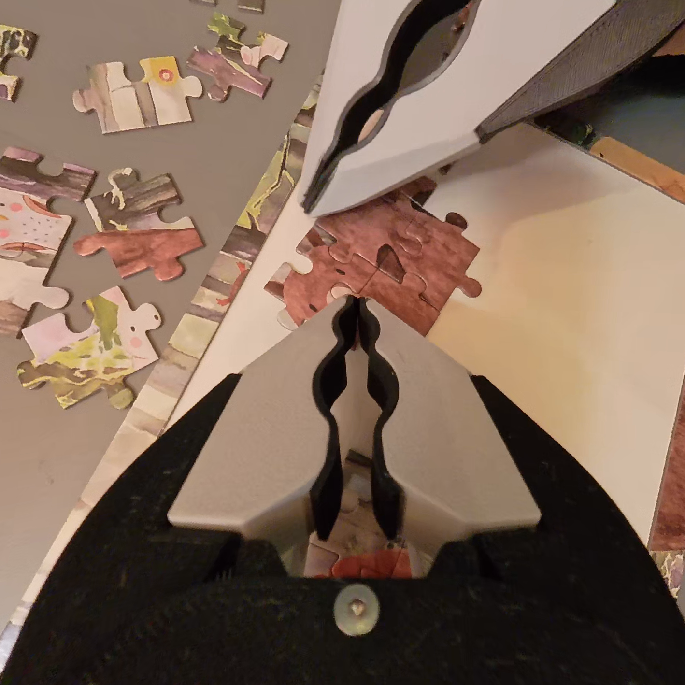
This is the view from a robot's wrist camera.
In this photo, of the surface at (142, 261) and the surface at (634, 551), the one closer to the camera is the surface at (634, 551).
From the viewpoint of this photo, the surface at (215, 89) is 166 mm away.
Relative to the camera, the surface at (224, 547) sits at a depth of 62 mm.
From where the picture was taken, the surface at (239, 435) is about 81 mm away.
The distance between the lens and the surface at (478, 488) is 69 mm.
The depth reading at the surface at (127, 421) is 138 mm.
